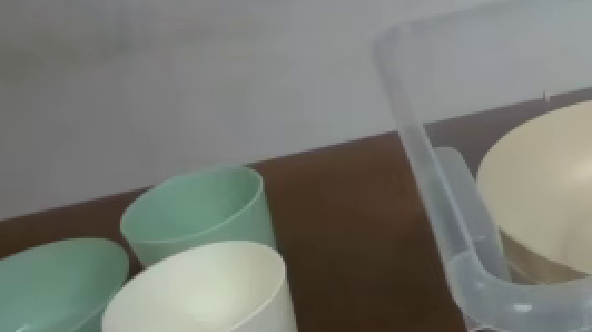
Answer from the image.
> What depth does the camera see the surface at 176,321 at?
35.2 cm
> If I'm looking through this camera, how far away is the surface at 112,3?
60.5 cm
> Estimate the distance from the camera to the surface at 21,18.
61.2 cm
